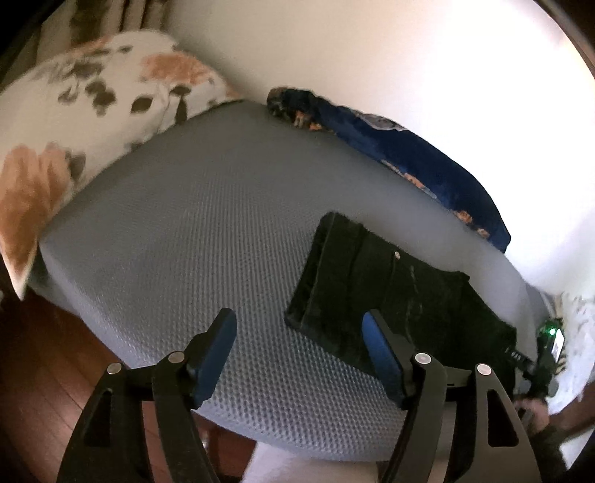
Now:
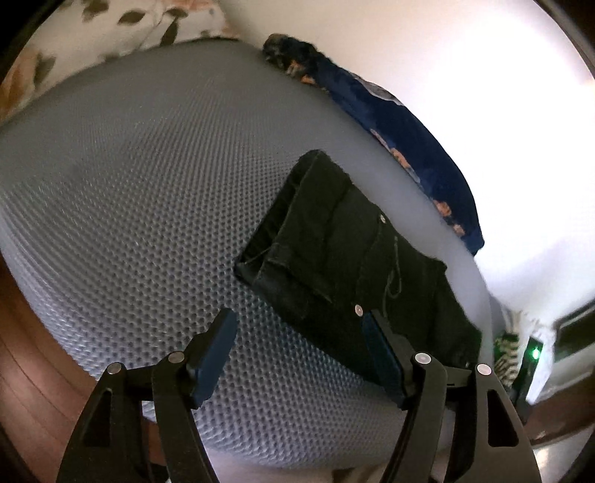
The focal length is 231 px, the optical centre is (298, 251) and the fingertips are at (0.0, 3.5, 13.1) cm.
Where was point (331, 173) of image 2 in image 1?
[347, 228]
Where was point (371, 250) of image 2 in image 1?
[389, 283]
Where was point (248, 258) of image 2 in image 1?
[295, 310]
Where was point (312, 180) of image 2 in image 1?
[331, 240]
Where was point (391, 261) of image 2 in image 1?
[410, 289]
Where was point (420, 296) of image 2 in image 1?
[443, 313]
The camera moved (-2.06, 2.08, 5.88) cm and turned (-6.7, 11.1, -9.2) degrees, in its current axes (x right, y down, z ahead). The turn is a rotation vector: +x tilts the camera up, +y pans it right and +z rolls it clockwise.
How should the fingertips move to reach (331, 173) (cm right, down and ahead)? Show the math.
Match in image 1: (347, 228)
Lens distortion: too large to triangulate
Depth by eye ≈ 21.4 cm
Right of the camera ≈ 3.2 cm
Down from the camera ≈ -7.6 cm
Offset = (right, down, depth) - fingertips = (3.2, -7.6, 21.4) - (0.0, 3.5, 13.1) = (3.2, -11.1, 8.3) cm
Between the fingers? no
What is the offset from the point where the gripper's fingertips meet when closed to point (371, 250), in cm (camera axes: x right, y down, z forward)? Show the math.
Match in image 1: (389, 283)
Lens distortion: too large to triangulate
Depth by eye ≈ 22.7 cm
Right of the camera ≈ 7.4 cm
Down from the camera ≈ -0.1 cm
Offset = (right, down, depth) - fingertips = (7.4, -0.1, 22.7) - (0.0, 3.5, 13.1) = (7.4, -3.6, 9.6) cm
Between the fingers? no
